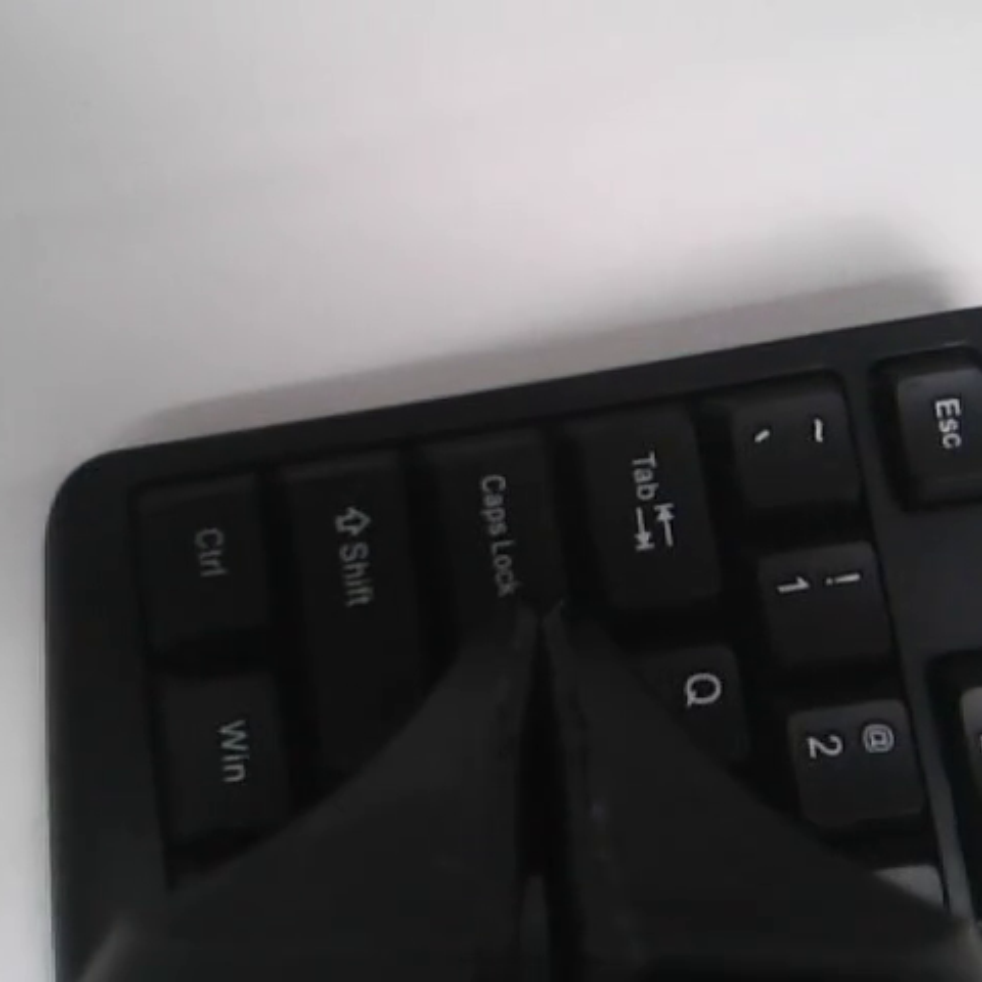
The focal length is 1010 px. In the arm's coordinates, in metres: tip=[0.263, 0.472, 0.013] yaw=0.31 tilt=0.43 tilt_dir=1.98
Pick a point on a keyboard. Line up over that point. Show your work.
Keyboard: at (843, 541)
Where the gripper would land: (540, 693)
Gap right in the picture ≈ 0.038 m
Gap up in the picture ≈ 0.024 m
Picture right, in the arm's axes = (cos(yaw), sin(yaw)) = (cos(0.31), sin(0.31)) = (0.952, 0.305)
Picture up, in the arm's axes = (-sin(yaw), cos(yaw)) = (-0.305, 0.952)
Move = gap right × picture right + gap up × picture up = 0.038 × (0.952, 0.305) + 0.024 × (-0.305, 0.952) = (0.029, 0.034) m
Goal = tip + move = (0.263, 0.472) + (0.029, 0.034) = (0.292, 0.506) m
Distance to move = √(0.029² + 0.034²) = 0.045 m
Lined up already (within 0.02 m)? 0.045 ≥ 0.02, so no
